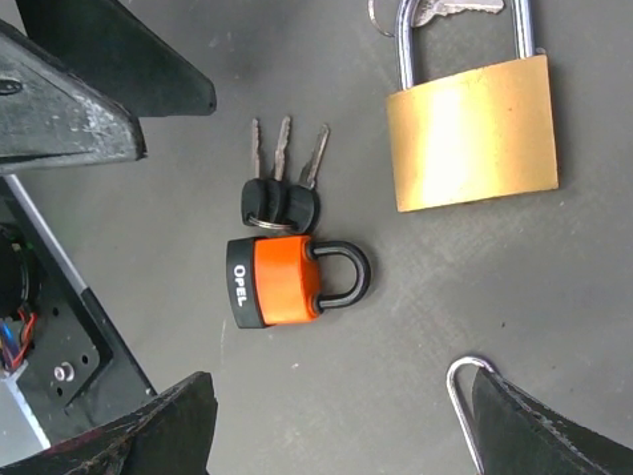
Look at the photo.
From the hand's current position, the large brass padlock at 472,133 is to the right.
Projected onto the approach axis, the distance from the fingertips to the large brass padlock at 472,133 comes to ten centimetres.
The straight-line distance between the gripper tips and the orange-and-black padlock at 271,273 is twelve centimetres.
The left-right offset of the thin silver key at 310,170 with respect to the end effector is two centimetres to the left.
